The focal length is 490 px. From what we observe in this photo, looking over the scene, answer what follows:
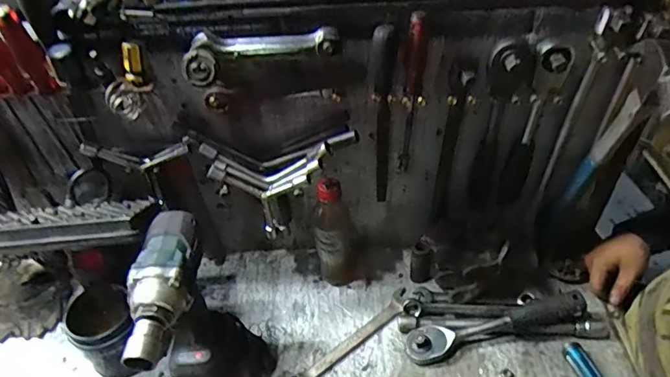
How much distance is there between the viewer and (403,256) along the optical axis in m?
0.774

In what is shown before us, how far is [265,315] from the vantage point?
0.720 m

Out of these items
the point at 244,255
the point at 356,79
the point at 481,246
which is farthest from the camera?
the point at 244,255

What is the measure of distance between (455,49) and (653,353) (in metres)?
0.432

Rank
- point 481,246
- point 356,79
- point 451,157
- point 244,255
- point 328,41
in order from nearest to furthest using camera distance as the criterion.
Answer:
point 328,41
point 356,79
point 451,157
point 481,246
point 244,255

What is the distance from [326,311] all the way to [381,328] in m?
0.085

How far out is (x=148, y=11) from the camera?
53.6 cm

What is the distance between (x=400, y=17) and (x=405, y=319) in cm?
40.3

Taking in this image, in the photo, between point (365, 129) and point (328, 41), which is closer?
point (328, 41)

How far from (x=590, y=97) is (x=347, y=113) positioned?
29.1cm

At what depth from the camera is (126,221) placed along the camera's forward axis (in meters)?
0.524

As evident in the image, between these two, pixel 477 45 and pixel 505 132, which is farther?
pixel 505 132

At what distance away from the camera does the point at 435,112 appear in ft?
1.994

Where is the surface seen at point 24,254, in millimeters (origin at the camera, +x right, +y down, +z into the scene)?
(-466, 99, 735)

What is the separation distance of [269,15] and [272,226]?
254 mm

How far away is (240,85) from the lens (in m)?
0.588

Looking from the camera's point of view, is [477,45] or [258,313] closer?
[477,45]

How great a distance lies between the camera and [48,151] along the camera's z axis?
68.5 centimetres

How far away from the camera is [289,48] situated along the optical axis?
0.522m

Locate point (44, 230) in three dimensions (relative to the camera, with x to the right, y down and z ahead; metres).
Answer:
(-0.308, 0.045, 0.518)

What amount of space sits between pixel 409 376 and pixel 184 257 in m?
0.333

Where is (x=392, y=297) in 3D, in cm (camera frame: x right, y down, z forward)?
(8.6, 16.1, 72.6)

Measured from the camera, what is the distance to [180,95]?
58.7cm
